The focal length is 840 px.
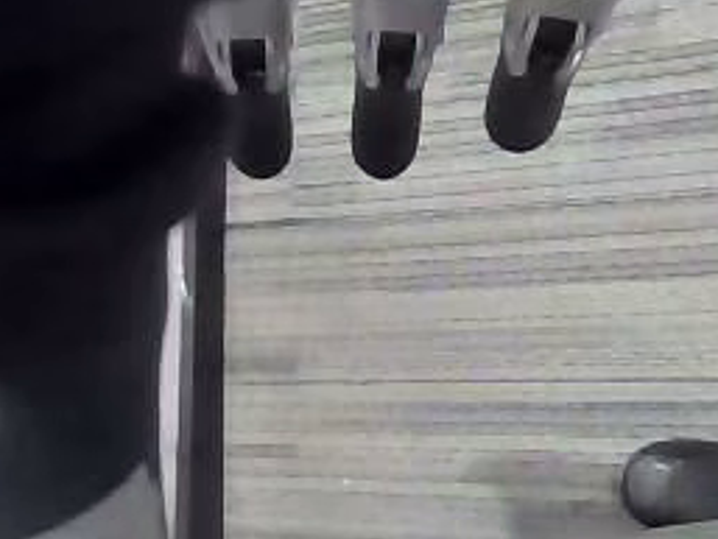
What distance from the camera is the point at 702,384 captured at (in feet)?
1.995

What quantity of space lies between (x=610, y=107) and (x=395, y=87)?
21.74 inches

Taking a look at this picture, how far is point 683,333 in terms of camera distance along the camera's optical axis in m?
0.620

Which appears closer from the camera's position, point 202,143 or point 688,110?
point 202,143

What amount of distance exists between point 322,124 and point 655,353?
342 millimetres

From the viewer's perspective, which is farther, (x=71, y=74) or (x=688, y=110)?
(x=688, y=110)

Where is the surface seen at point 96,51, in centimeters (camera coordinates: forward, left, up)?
(4.9, 1.5, 1.2)

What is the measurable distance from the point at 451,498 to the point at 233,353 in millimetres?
232

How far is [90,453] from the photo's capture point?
6.4 cm

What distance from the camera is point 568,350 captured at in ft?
2.115

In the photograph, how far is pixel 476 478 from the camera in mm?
647

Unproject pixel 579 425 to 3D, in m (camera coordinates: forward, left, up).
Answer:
(0.630, -0.164, -0.118)

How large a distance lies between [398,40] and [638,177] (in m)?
0.547

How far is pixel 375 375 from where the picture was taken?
692mm

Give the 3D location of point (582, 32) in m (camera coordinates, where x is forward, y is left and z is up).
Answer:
(0.145, -0.036, 0.039)

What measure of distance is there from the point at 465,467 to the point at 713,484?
0.581 feet

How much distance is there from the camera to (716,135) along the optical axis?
2.114 ft

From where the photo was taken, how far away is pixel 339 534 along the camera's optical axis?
67.3 cm

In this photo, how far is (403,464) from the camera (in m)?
0.669

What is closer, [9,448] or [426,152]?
[9,448]

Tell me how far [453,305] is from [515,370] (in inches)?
2.84
